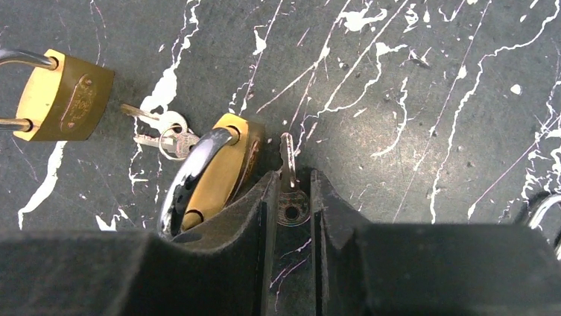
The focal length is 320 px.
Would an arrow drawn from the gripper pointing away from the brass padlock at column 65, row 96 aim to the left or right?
right
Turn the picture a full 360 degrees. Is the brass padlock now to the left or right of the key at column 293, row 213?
left
